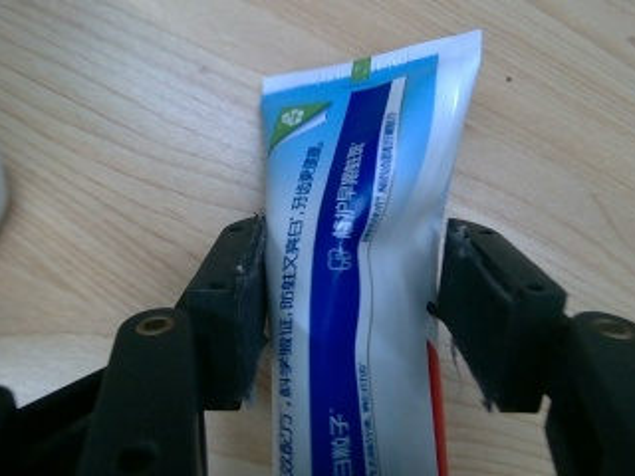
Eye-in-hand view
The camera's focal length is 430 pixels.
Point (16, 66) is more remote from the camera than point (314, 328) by 3.7 cm.
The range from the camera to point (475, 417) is 11.9 cm.
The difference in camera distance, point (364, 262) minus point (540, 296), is 2.3 cm.
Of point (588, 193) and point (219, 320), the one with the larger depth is point (588, 193).
